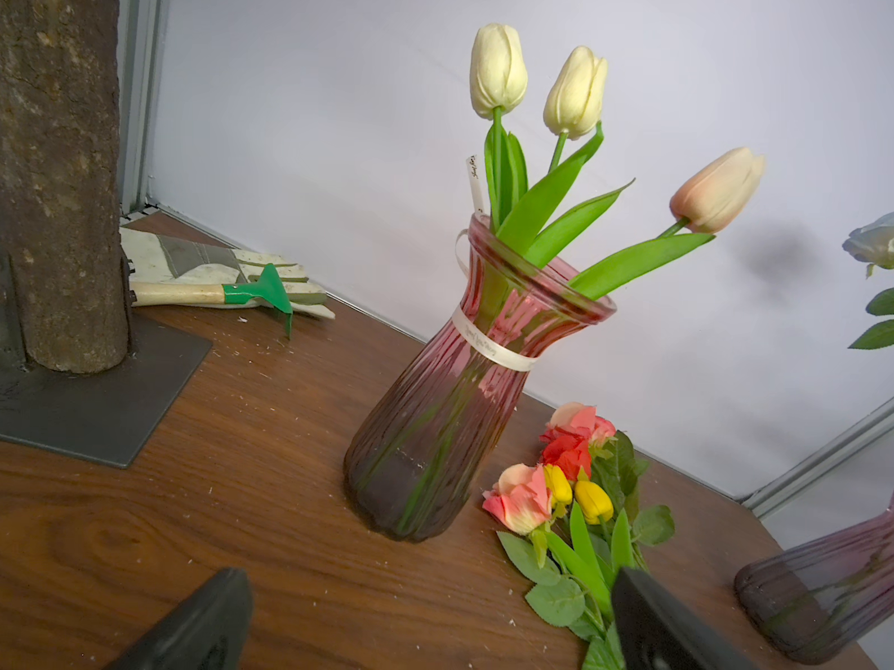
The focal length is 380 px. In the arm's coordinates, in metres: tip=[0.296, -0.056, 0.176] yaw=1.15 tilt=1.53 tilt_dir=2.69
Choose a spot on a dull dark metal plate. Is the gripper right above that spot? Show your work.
Dull dark metal plate: at (3, 392)
Going straight down, the gripper lands: below the image
Offset right in the image ≈ -0.208 m
Offset up in the image ≈ 0.138 m
Image right, in the arm's axes = (cos(yaw), sin(yaw)) = (cos(1.15), sin(1.15)) = (0.408, 0.913)
Image up, in the arm's axes = (-sin(yaw), cos(yaw)) = (-0.913, 0.408)
Move = offset right × image right + offset up × image up = -0.208 × (0.408, 0.913) + 0.138 × (-0.913, 0.408) = (-0.211, -0.134) m
Goal = tip + move = (0.296, -0.056) + (-0.211, -0.134) = (0.085, -0.190) m
Distance to move = √((-0.211)² + (-0.134)²) = 0.250 m
Lined up (within 0.02 m)? 0.250 ≥ 0.02, so no
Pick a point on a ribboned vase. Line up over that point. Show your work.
Ribboned vase: at (431, 438)
Going straight down, the gripper lands: below the image
Offset right in the image ≈ 0.041 m
Offset up in the image ≈ 0.140 m
Image right, in the arm's axes = (cos(yaw), sin(yaw)) = (cos(1.15), sin(1.15)) = (0.408, 0.913)
Image up, in the arm's axes = (-sin(yaw), cos(yaw)) = (-0.913, 0.408)
Move = offset right × image right + offset up × image up = 0.041 × (0.408, 0.913) + 0.140 × (-0.913, 0.408) = (-0.111, 0.095) m
Goal = tip + move = (0.296, -0.056) + (-0.111, 0.095) = (0.185, 0.039) m
Distance to move = √((-0.111)² + 0.095²) = 0.146 m
Lined up already (within 0.02 m)? 0.146 ≥ 0.02, so no
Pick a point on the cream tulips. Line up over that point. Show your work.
Cream tulips: at (499, 71)
Going straight down, the gripper lands: below the image
Offset right in the image ≈ -0.020 m
Offset up in the image ≈ 0.212 m
Image right, in the arm's axes = (cos(yaw), sin(yaw)) = (cos(1.15), sin(1.15)) = (0.408, 0.913)
Image up, in the arm's axes = (-sin(yaw), cos(yaw)) = (-0.913, 0.408)
Move = offset right × image right + offset up × image up = -0.020 × (0.408, 0.913) + 0.212 × (-0.913, 0.408) = (-0.202, 0.068) m
Goal = tip + move = (0.296, -0.056) + (-0.202, 0.068) = (0.094, 0.012) m
Distance to move = √((-0.202)² + 0.068²) = 0.213 m
Lined up already (within 0.02 m)? 0.213 ≥ 0.02, so no
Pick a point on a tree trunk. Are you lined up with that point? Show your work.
Tree trunk: at (48, 170)
Going straight down, the gripper lands: below the image
Offset right in the image ≈ -0.206 m
Offset up in the image ≈ 0.159 m
Image right, in the arm's axes = (cos(yaw), sin(yaw)) = (cos(1.15), sin(1.15)) = (0.408, 0.913)
Image up, in the arm's axes = (-sin(yaw), cos(yaw)) = (-0.913, 0.408)
Move = offset right × image right + offset up × image up = -0.206 × (0.408, 0.913) + 0.159 × (-0.913, 0.408) = (-0.229, -0.123) m
Goal = tip + move = (0.296, -0.056) + (-0.229, -0.123) = (0.067, -0.179) m
Distance to move = √((-0.229)² + (-0.123)²) = 0.260 m
Lined up (within 0.02 m)? 0.260 ≥ 0.02, so no
